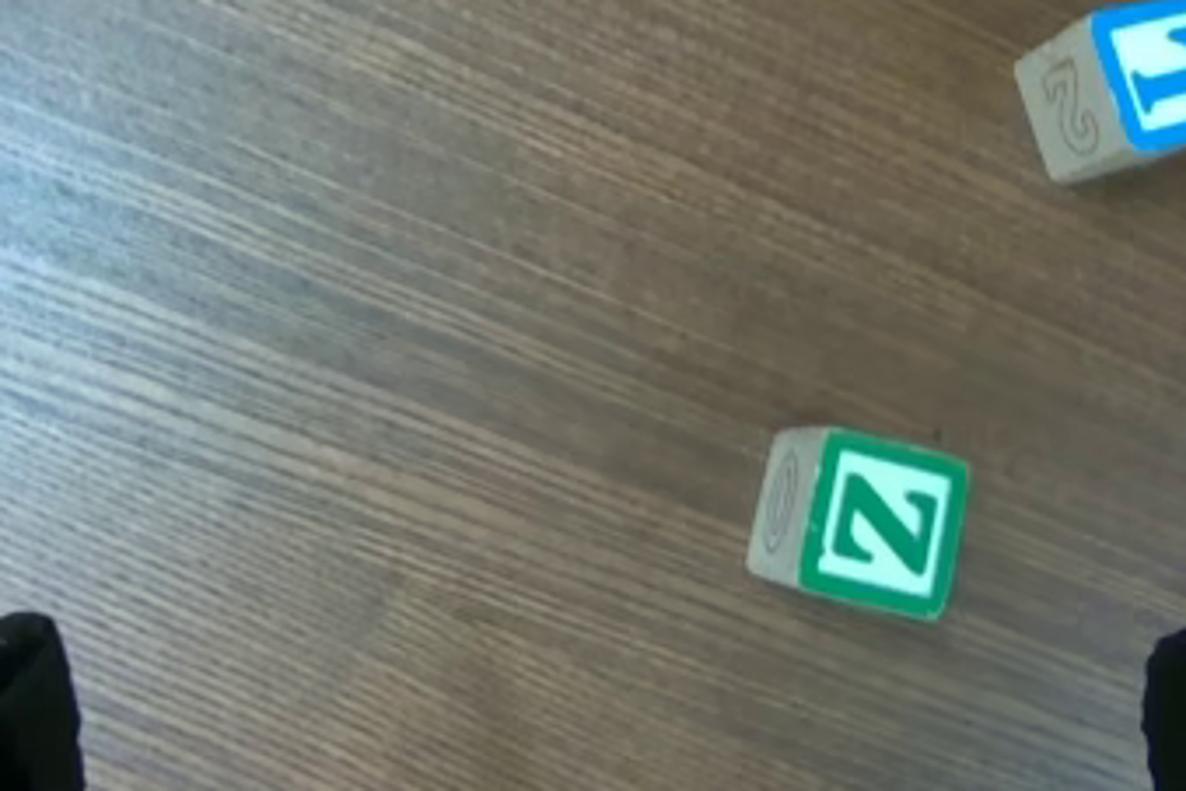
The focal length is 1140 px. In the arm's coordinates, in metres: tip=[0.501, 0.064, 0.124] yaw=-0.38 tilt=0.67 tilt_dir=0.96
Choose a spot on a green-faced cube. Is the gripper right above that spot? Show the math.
Green-faced cube: pixel (858, 519)
Spot straight below the gripper: (504, 570)
Gap right in the picture ≈ 0.061 m
Gap up in the picture ≈ 0.011 m
Picture right, in the arm's axes = (cos(yaw), sin(yaw)) = (cos(-0.38), sin(-0.38)) = (0.929, -0.371)
Picture up, in the arm's axes = (-sin(yaw), cos(yaw)) = (0.371, 0.929)
Move = gap right × picture right + gap up × picture up = 0.061 × (0.929, -0.371) + 0.011 × (0.371, 0.929) = (0.061, -0.012) m
Goal = tip + move = (0.501, 0.064) + (0.061, -0.012) = (0.562, 0.052) m
Length of the move = √(0.061² + (-0.012)²) = 0.062 m
Lined up (within 0.02 m)? 0.062 ≥ 0.02, so no
